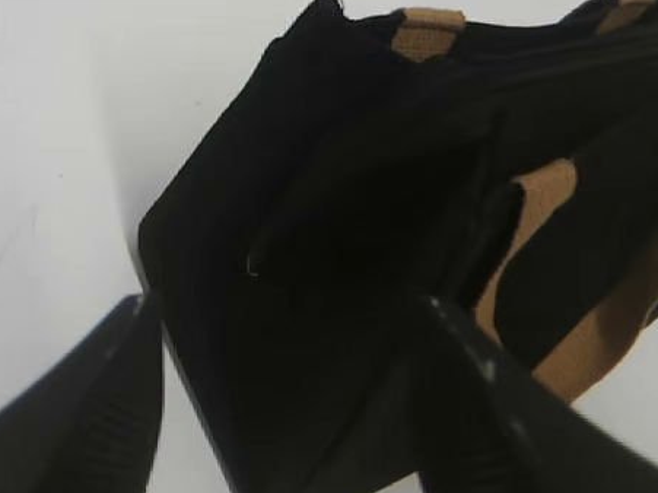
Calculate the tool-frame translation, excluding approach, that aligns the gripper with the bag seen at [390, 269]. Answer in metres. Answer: right 0.034 m and down 0.042 m
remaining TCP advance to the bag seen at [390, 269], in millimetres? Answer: 98 mm
